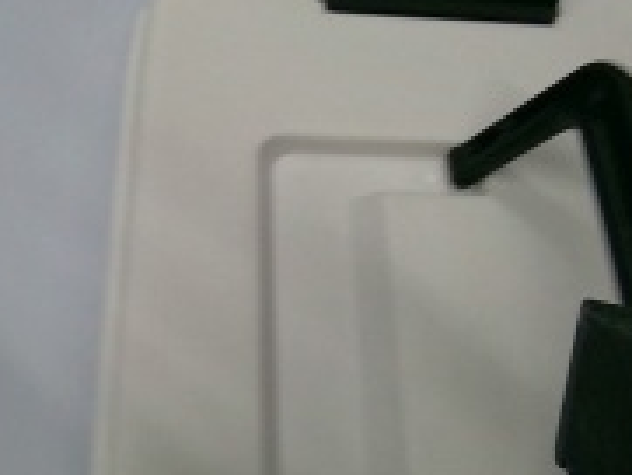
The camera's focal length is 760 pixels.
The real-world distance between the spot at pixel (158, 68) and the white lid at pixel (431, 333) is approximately 0.104m.
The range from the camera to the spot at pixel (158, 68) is 0.214m.
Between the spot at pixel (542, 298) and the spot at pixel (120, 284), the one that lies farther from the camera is the spot at pixel (542, 298).
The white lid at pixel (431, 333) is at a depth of 0.202m.
